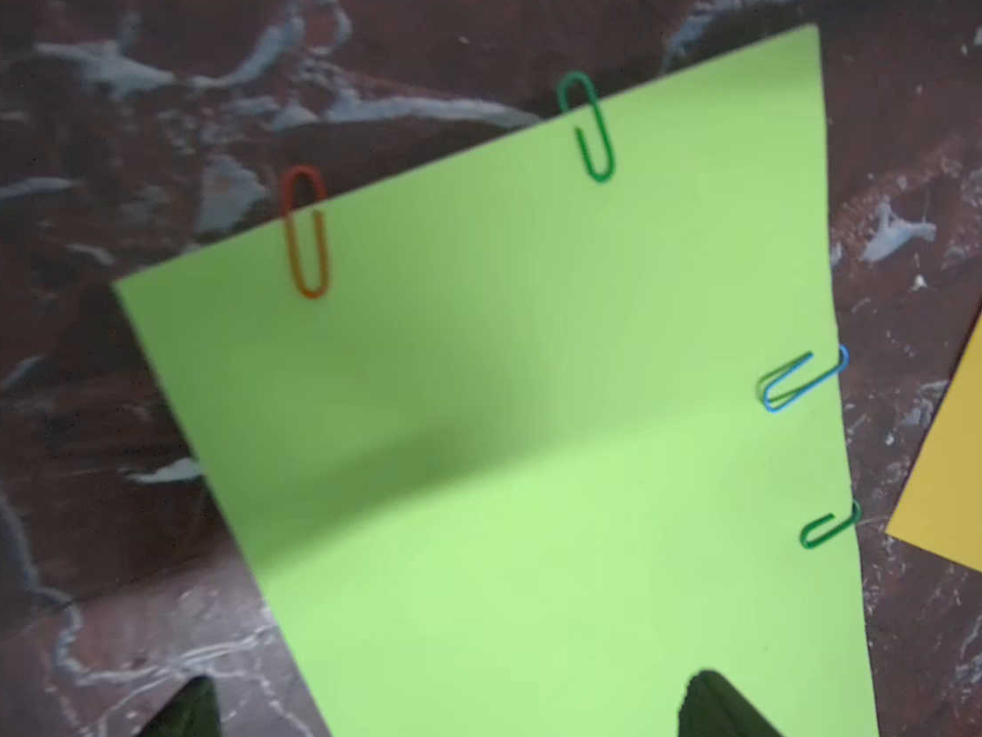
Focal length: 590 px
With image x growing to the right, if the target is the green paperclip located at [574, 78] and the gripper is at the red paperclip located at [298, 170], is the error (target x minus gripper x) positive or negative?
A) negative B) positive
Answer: B)
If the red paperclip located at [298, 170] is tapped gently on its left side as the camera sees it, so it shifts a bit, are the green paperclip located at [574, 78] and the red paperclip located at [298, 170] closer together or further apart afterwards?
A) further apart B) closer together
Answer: B)
